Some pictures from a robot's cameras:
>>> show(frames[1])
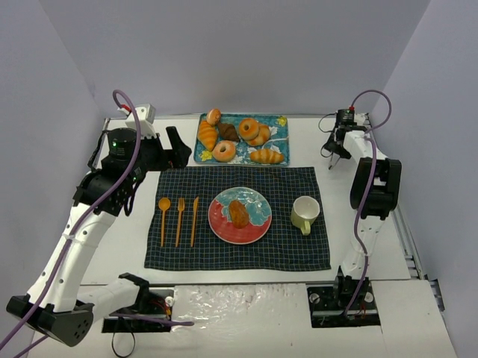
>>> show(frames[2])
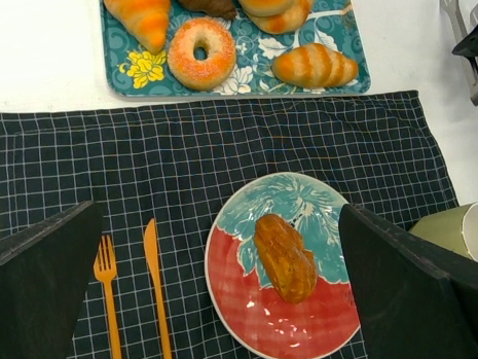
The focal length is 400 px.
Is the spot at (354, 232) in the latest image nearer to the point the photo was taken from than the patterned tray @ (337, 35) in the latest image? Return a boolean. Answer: True
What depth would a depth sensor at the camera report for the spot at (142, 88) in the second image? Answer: ~0.488 m.
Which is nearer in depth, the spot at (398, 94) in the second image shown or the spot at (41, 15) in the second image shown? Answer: The spot at (41, 15) in the second image shown.
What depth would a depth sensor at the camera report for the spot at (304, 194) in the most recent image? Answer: ~0.507 m.
